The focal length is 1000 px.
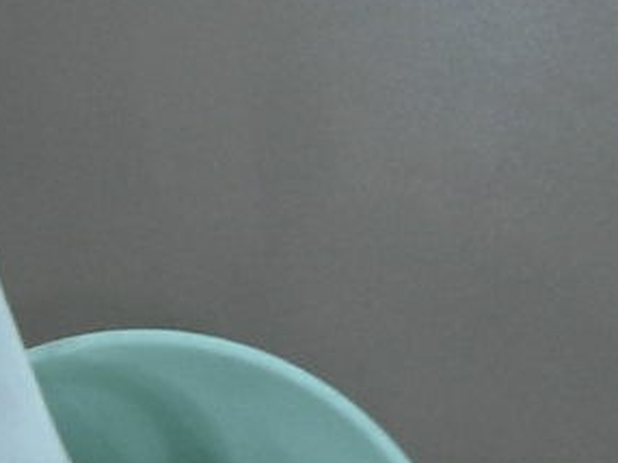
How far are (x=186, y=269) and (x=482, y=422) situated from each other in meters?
0.09

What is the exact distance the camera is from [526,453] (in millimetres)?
252

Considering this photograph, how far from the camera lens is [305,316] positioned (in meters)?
0.26

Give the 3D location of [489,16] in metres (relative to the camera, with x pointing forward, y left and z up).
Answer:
(0.293, -0.053, 0.062)

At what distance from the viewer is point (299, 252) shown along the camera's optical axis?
0.886 feet

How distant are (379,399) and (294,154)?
0.07m

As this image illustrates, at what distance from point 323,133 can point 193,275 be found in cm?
5.4

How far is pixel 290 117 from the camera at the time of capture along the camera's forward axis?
0.928ft

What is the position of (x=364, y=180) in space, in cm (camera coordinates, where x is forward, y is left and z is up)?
(27.7, -1.5, 1.4)

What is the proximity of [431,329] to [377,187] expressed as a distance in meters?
0.04

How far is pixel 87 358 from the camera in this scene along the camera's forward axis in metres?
0.21

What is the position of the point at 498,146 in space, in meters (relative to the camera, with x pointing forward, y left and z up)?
(0.279, -0.053, 0.024)

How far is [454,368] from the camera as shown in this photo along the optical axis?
10.21 inches

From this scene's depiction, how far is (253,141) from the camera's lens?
281mm

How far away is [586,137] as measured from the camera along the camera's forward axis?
28.0 cm

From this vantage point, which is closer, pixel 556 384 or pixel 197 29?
pixel 556 384

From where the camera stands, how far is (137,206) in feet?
0.90

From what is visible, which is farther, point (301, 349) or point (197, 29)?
point (197, 29)

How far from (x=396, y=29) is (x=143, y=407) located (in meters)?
0.14

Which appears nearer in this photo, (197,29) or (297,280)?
(297,280)

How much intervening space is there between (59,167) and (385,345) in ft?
0.34
